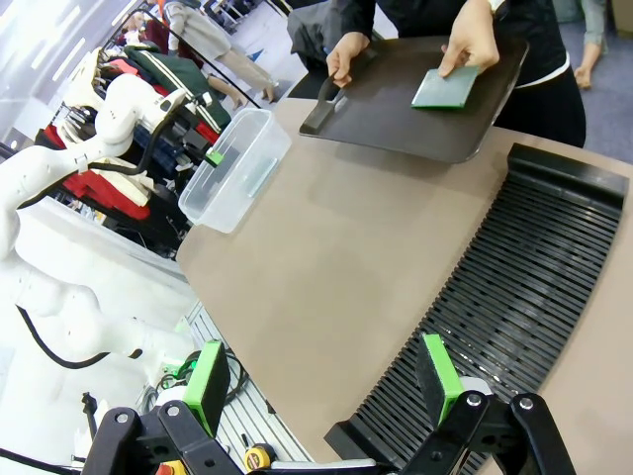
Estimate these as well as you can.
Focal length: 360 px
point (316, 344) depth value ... 569 mm
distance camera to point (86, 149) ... 697 mm
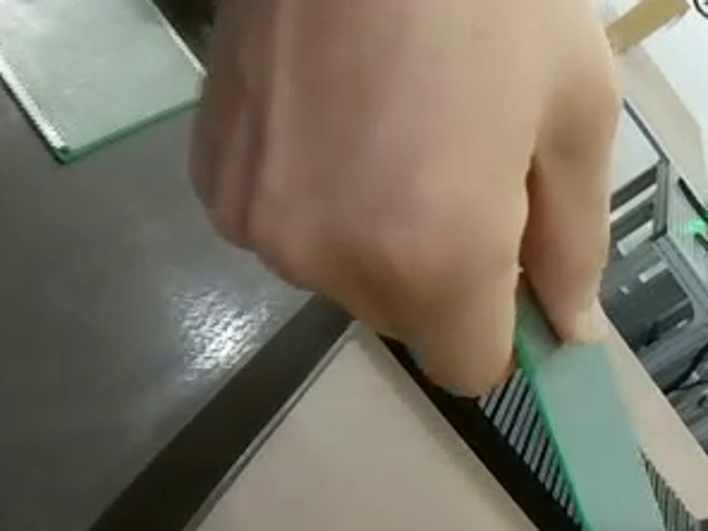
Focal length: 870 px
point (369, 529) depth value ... 416 mm
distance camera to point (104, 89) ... 460 mm
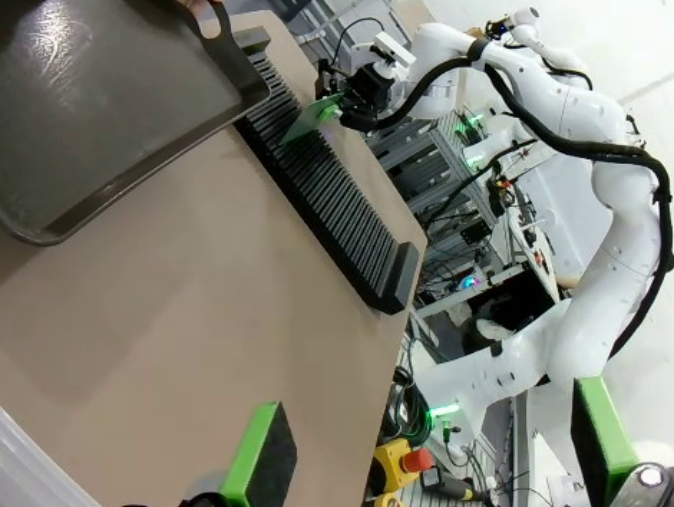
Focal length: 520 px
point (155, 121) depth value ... 465 mm
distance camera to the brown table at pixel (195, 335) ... 486 mm
